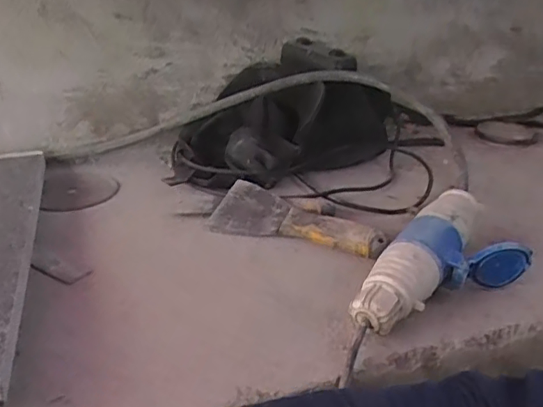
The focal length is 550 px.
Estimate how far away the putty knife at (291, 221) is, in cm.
54.2
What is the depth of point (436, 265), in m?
0.419
